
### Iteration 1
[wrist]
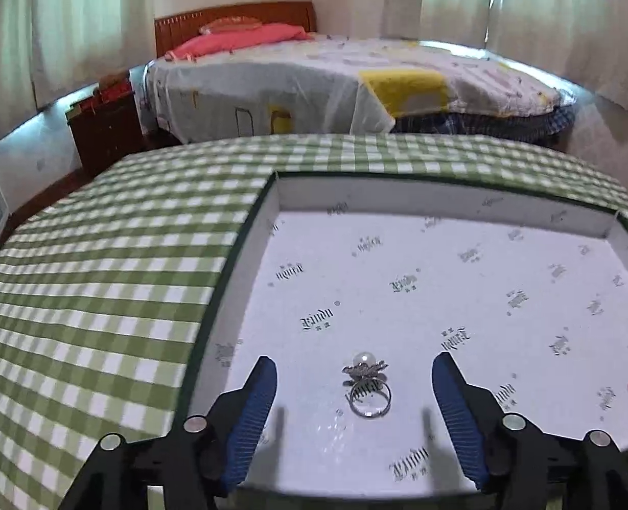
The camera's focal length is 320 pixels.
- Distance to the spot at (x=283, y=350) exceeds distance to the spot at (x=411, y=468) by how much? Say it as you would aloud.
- Fifty-two millimetres
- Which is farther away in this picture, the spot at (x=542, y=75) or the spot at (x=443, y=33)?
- The spot at (x=443, y=33)
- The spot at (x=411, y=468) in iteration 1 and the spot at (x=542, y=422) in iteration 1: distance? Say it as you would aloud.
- Seventy-four millimetres

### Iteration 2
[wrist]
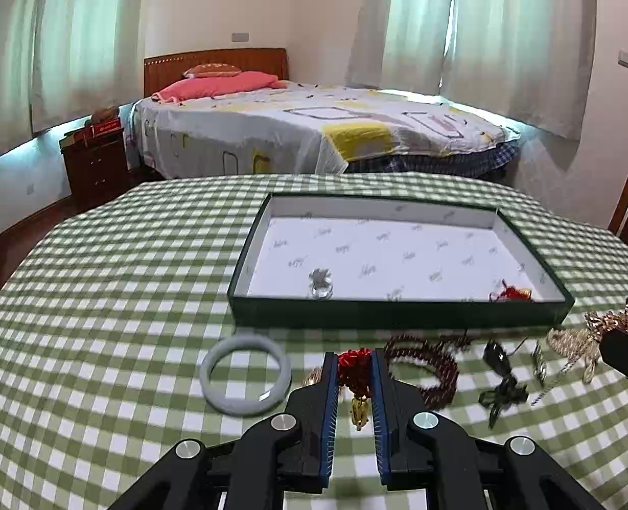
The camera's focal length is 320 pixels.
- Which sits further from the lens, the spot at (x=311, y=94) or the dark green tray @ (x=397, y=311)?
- The spot at (x=311, y=94)
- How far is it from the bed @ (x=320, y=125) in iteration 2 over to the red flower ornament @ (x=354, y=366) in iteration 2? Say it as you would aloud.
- Six hundred sixty-two millimetres

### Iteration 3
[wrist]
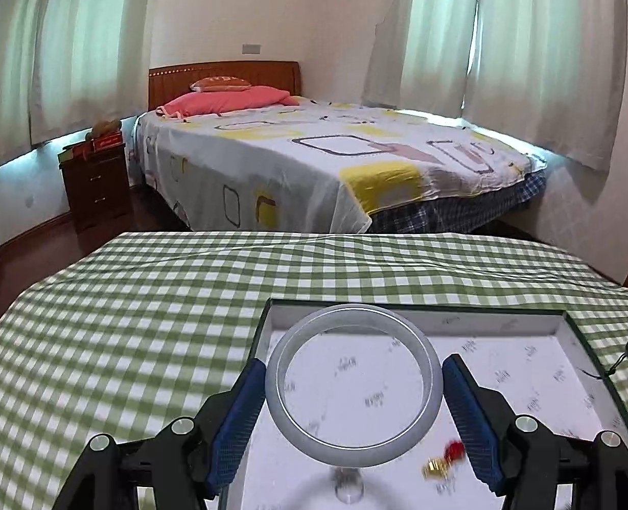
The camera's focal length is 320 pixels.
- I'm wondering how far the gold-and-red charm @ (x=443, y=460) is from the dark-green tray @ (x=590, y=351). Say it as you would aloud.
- One hundred ninety-nine millimetres
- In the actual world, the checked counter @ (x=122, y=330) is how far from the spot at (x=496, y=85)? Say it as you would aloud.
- One thousand eight hundred thirty-six millimetres
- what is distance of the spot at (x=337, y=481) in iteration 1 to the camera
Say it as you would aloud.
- One hundred five millimetres
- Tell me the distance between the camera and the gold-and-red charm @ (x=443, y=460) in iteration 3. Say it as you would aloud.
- One hundred seventy-three millimetres
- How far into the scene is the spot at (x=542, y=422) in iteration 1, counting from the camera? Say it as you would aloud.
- One hundred nine millimetres
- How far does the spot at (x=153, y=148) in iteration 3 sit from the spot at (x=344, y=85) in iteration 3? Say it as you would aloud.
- One thousand five hundred thirty-five millimetres
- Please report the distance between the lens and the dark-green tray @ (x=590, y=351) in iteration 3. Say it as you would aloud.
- Two hundred thirteen millimetres
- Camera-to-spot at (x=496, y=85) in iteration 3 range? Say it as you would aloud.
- One thousand two hundred ninety-nine millimetres
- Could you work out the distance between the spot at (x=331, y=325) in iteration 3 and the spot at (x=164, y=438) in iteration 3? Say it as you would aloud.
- Eighty-four millimetres
